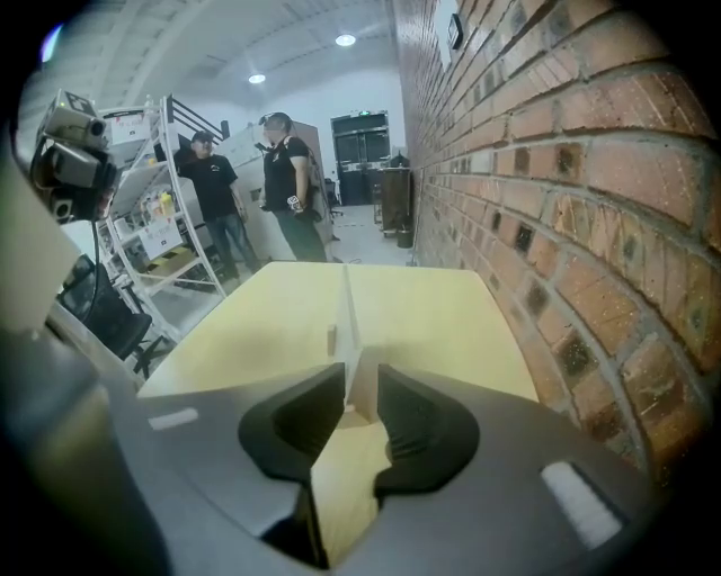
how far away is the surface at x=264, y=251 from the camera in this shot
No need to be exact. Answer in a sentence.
The camera is 2.2 metres from the surface at x=264, y=251.

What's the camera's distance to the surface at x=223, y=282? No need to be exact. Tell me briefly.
About 2.0 metres.

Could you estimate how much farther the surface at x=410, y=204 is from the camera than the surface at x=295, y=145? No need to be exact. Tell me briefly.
1.1 metres more distance.

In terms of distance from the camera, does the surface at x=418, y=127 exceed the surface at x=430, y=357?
yes

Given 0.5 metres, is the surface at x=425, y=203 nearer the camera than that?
no

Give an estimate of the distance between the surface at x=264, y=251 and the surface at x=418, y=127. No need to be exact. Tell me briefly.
Roughly 2.4 metres in a straight line.

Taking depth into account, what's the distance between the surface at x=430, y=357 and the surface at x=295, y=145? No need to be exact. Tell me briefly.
1.7 metres or so.

